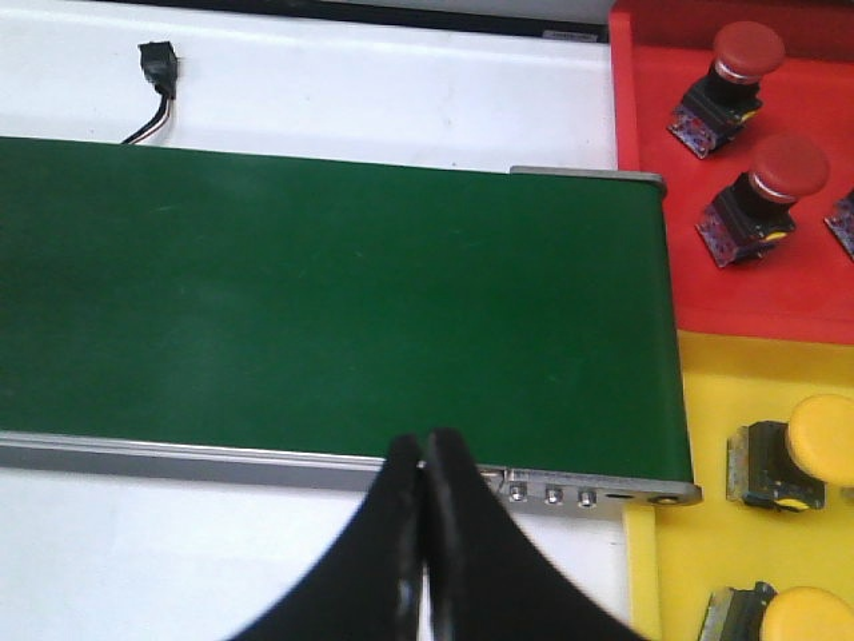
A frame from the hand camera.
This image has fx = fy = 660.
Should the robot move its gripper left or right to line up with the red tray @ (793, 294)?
right
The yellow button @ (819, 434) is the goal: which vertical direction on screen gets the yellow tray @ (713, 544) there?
up
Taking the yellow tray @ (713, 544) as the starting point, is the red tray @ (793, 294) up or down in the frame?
up
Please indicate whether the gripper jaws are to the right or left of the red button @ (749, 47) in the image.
left
